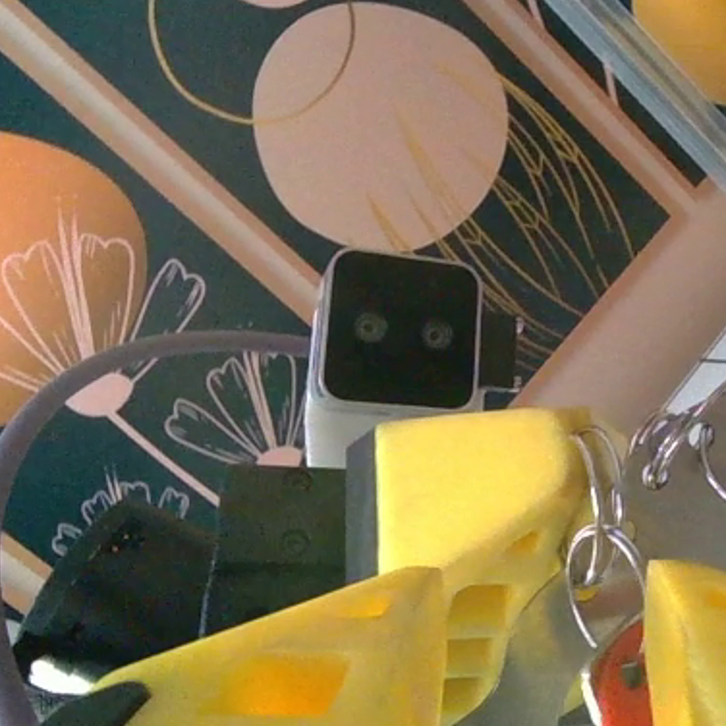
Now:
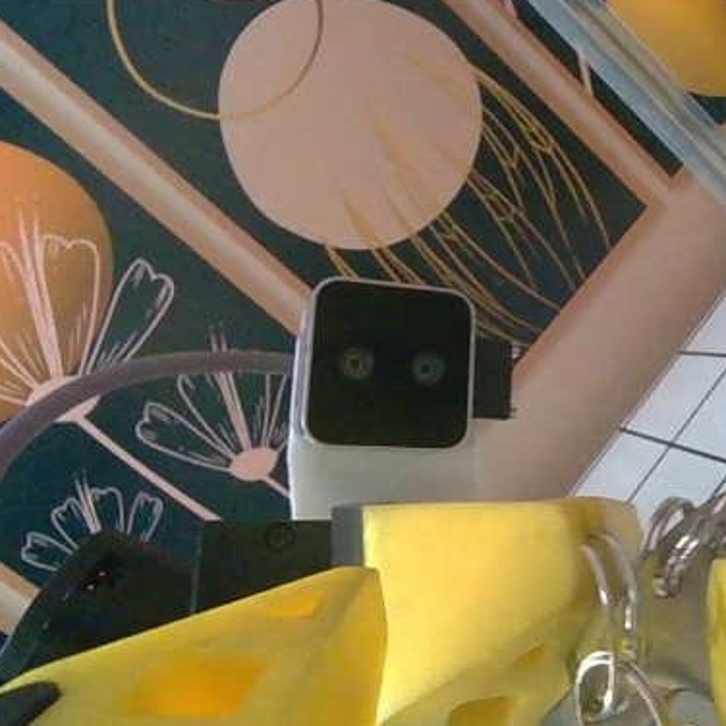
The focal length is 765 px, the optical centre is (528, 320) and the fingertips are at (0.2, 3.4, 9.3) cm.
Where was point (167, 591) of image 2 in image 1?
[191, 561]
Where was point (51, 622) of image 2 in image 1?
[77, 579]
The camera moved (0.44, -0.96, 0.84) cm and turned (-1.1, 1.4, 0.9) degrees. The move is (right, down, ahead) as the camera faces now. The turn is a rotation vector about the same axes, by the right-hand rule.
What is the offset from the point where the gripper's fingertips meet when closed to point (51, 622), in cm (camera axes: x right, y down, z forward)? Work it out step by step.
Match in image 1: (77, 579)
Lens distortion: small
Without the rotation = (77, 579) rotated by (1.1, -1.4, -0.9) degrees = (59, 574)
Parallax in y = 574 - 622 = -48 px
Pixels from centre = 574 - 320 = 254 px
Depth = (focal length * move down - pixels from centre * move ahead) / parallax = (765 * (-0.96) - 254 * 0.84) / (-48) = (-734.4 - 213.36) / (-48) = -947.76 / (-48) = 19.7 cm
Right of the camera ≈ -12.5 cm
Down from the camera ≈ 7.9 cm
From the fingertips = (right, down, depth) - fingertips = (-12.5, 7.9, 19.7) - (0.2, 3.4, 9.3) = (-12.7, 4.5, 10.4) cm
Would the fingertips close on that exact spot? no
